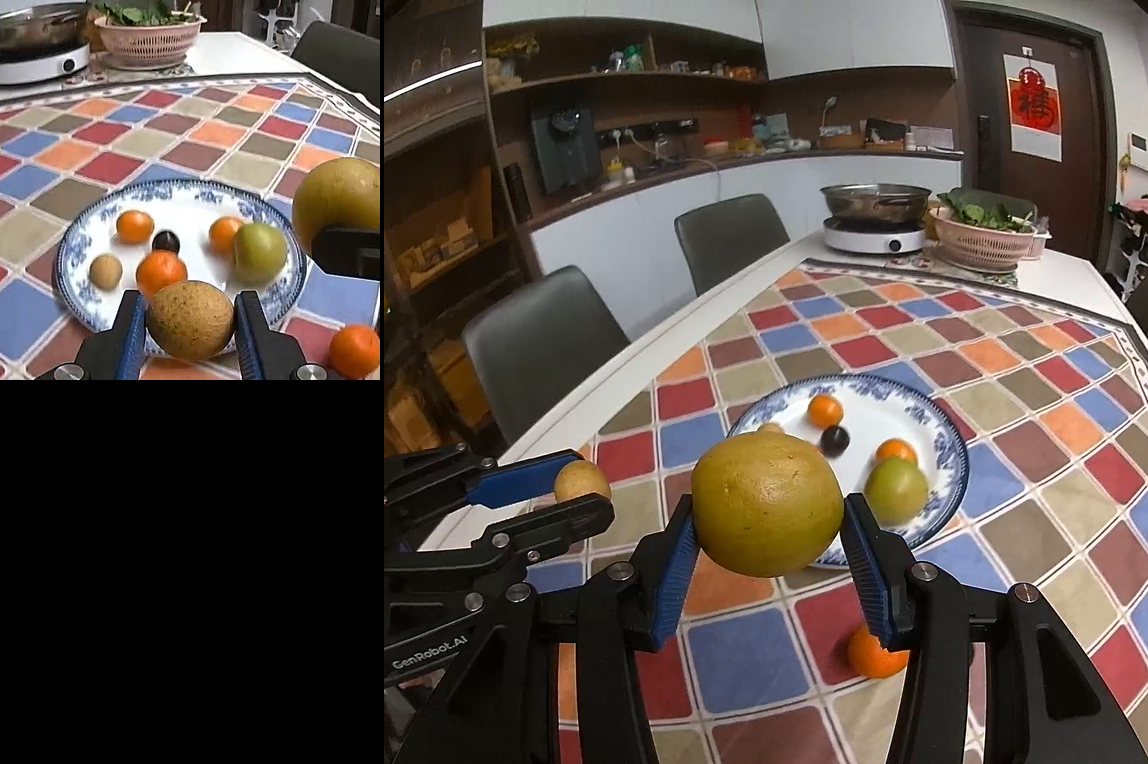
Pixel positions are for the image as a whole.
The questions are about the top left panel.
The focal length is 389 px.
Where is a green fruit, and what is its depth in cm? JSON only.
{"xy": [259, 252], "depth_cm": 29.7}
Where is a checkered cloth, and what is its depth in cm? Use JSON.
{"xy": [43, 166], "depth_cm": 47.6}
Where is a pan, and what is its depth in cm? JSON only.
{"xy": [37, 46], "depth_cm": 71.8}
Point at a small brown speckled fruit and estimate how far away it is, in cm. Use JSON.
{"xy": [189, 321], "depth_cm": 10.8}
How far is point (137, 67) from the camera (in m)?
0.81
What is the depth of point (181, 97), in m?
0.68
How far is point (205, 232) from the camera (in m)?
0.38
